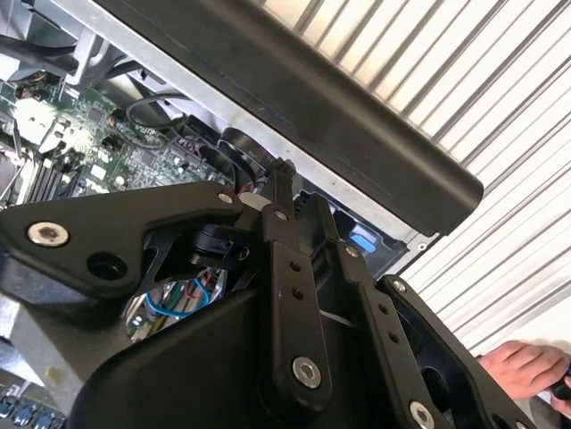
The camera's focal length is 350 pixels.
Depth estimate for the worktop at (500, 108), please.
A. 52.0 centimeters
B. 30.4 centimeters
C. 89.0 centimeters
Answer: B
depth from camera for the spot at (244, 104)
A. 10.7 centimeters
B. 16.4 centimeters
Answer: B
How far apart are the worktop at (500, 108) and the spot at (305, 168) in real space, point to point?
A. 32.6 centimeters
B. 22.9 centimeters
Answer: B
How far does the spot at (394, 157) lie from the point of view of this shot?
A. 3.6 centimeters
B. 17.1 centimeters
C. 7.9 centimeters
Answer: B
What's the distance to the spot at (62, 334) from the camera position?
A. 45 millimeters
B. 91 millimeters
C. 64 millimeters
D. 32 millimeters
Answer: C
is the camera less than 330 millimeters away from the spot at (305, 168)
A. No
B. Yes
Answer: B
